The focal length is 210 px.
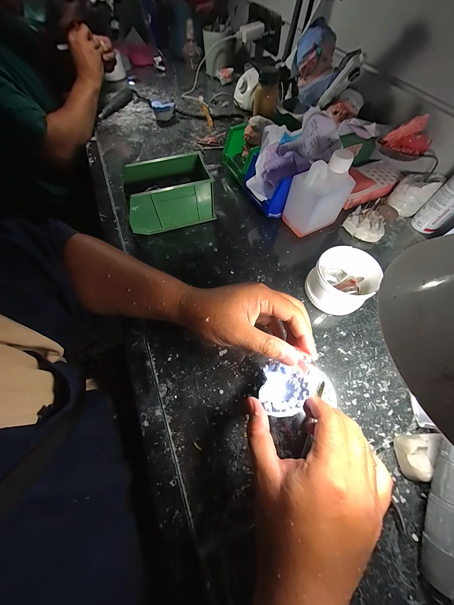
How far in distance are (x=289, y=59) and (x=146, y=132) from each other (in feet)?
1.339

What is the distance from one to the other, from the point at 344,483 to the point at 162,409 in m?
0.217

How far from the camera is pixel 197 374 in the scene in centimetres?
30.5

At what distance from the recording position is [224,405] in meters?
0.285

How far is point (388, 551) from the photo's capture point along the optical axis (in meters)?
0.223

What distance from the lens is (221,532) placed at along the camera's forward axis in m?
0.227

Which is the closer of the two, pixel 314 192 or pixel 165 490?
pixel 165 490

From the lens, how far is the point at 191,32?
0.739 m

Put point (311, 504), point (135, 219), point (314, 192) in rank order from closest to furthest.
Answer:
1. point (311, 504)
2. point (314, 192)
3. point (135, 219)

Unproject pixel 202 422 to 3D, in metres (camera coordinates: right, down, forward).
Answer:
(-0.032, 0.159, 0.278)

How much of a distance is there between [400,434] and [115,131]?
0.945 metres

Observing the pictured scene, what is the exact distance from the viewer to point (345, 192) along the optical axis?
364mm

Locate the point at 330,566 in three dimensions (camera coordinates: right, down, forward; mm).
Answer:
(73, 185, 147)

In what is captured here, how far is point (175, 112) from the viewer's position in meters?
0.639

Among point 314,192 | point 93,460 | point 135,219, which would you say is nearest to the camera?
point 93,460

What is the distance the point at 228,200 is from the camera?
48.2 centimetres

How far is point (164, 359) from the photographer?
314 millimetres

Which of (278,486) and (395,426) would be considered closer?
(278,486)

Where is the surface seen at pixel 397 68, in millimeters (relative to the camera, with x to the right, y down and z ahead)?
(340, -468, 421)

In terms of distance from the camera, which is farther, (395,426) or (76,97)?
(76,97)

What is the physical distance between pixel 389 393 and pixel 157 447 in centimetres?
31.9

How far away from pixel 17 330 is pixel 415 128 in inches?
24.53

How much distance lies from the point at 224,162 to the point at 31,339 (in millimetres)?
521
